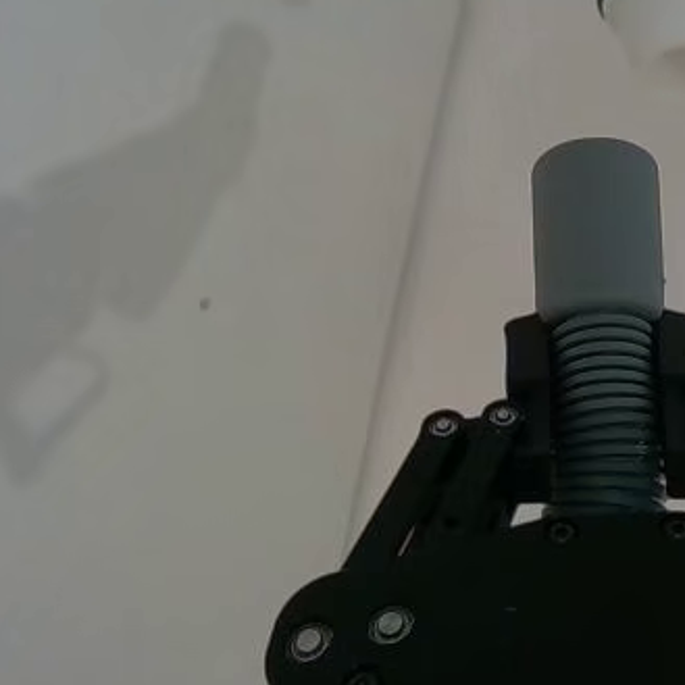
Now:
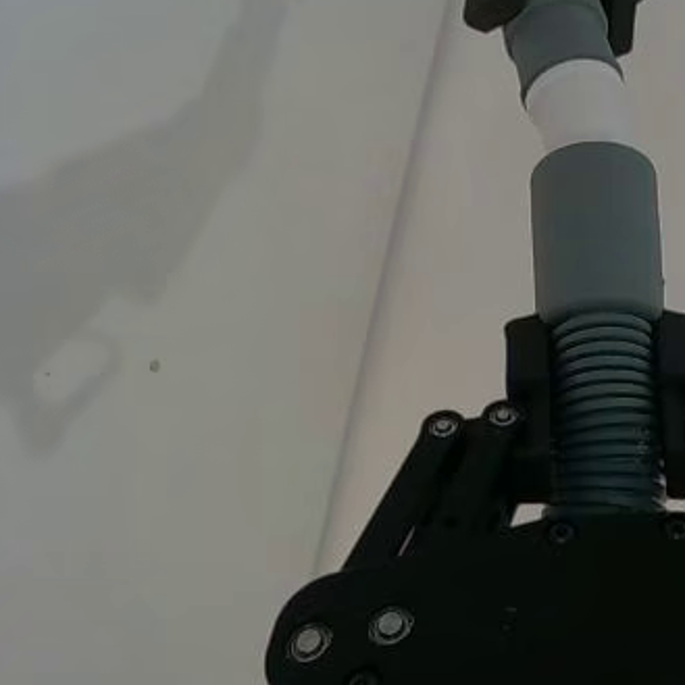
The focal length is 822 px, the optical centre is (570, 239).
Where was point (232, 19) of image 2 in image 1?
out of view
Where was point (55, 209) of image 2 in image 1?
[112, 144]
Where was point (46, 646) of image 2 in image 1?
[110, 570]
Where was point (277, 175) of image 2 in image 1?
[318, 121]
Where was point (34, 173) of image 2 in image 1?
[93, 109]
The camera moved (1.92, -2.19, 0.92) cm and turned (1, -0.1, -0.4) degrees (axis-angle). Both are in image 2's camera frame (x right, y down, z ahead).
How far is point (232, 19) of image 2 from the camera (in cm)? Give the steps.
Match in image 1: out of view, so can't triangulate
Depth by eye ≈ 38.1 cm
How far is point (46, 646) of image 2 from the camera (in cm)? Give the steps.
Match in image 1: (110, 570)
Lens distortion: too large to triangulate
Depth by eye ≈ 33.3 cm
